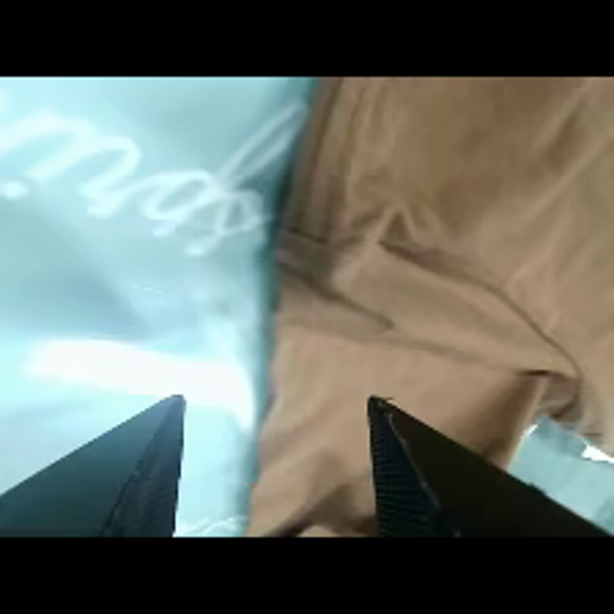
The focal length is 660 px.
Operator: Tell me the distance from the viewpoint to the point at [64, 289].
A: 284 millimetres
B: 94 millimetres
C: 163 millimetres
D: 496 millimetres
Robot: C
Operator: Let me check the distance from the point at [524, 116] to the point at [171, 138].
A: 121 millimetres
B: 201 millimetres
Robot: A
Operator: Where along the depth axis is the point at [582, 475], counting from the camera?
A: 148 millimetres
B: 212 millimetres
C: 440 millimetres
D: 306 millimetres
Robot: C
